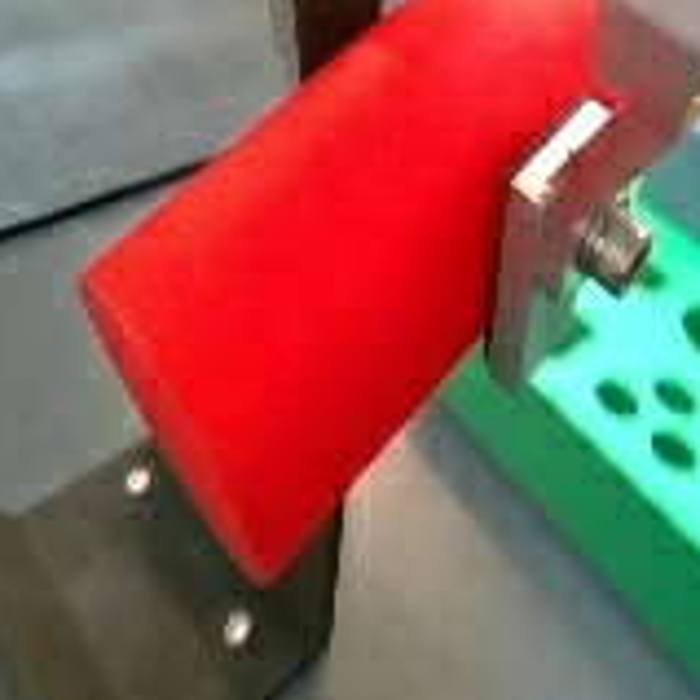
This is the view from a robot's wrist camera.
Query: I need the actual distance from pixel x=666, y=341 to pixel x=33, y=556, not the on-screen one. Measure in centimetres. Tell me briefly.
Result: The distance of pixel x=666, y=341 from pixel x=33, y=556 is about 31.2 cm.
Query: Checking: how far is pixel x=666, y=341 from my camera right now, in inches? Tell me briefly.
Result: From the lens, pixel x=666, y=341 is about 13.9 in away.
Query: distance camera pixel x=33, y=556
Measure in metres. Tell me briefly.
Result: Along the camera's viewing axis, pixel x=33, y=556 is 0.285 m out.
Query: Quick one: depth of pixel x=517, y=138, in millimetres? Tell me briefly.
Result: In camera coordinates, pixel x=517, y=138 has a depth of 129 mm.
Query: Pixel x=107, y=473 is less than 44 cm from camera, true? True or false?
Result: True
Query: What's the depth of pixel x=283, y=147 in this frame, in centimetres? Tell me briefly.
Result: Pixel x=283, y=147 has a depth from the camera of 12.3 cm.
